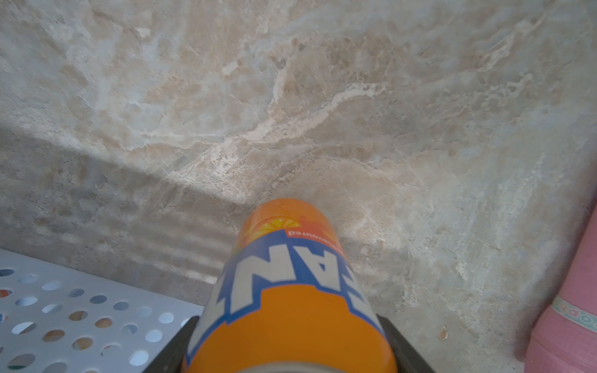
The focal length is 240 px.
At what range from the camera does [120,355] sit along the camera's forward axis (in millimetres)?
118

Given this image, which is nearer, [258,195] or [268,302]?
[268,302]

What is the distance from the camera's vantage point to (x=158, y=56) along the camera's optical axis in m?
0.146

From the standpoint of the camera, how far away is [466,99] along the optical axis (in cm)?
16.0

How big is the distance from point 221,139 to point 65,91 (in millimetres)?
103

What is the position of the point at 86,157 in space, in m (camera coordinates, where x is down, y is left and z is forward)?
(-0.018, 0.144, 0.154)

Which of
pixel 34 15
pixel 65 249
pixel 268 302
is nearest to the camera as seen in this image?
pixel 268 302

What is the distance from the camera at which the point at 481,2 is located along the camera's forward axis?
15.1 centimetres

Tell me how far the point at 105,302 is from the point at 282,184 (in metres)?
0.134

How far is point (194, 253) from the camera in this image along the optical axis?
0.168m

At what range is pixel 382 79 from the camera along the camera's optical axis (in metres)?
0.155

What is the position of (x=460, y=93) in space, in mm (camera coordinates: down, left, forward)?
(-56, -103, 159)

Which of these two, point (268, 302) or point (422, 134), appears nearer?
point (268, 302)

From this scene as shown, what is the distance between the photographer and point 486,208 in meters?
0.172

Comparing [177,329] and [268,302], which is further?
[177,329]

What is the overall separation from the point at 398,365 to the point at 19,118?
24.3cm

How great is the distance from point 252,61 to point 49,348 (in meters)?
0.177

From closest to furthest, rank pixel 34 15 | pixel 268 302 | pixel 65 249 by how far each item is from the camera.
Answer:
pixel 268 302 < pixel 34 15 < pixel 65 249

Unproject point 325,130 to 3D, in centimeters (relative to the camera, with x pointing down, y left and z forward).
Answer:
(-3.4, -1.7, 15.8)

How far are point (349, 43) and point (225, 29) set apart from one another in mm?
77

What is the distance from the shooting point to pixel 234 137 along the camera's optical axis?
0.512ft

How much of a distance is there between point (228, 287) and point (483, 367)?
0.234m

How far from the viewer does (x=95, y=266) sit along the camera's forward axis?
0.549 ft
